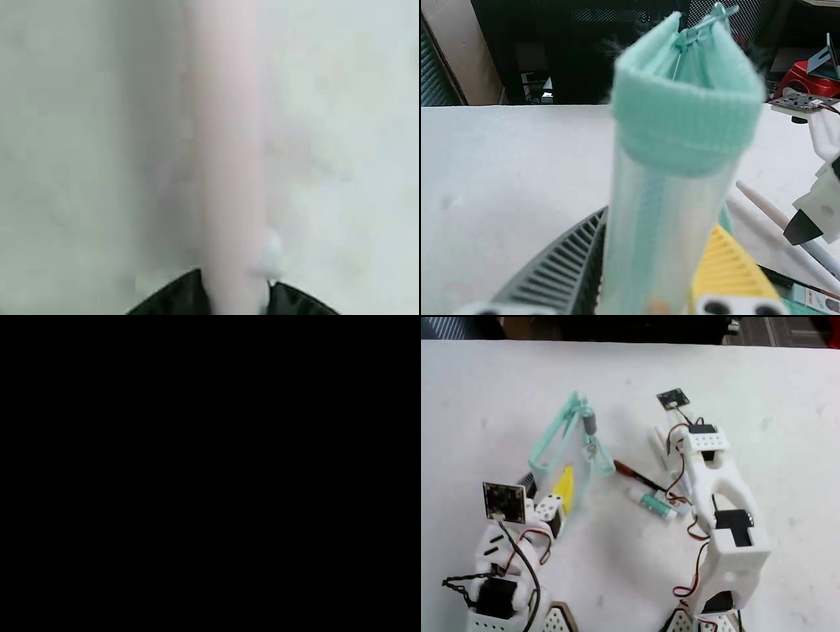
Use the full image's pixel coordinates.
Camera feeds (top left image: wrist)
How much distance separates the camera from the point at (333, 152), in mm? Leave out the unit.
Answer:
131
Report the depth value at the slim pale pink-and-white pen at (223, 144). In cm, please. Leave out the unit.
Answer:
11.7
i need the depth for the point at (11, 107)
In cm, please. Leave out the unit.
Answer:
13.4
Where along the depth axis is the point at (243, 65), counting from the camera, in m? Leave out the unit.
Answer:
0.116
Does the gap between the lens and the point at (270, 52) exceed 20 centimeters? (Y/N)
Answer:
N.
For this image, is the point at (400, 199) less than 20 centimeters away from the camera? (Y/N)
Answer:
Y.
